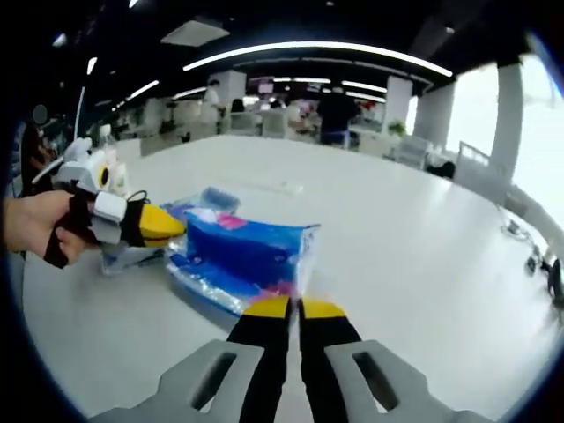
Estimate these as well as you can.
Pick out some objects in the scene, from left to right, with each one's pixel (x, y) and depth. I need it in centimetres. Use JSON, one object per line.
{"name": "office chair", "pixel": [241, 123], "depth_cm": 288.1}
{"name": "office chair", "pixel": [274, 125], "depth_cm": 251.0}
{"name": "green potted plant", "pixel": [396, 128], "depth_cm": 275.5}
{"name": "office chair", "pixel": [411, 151], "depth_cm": 241.5}

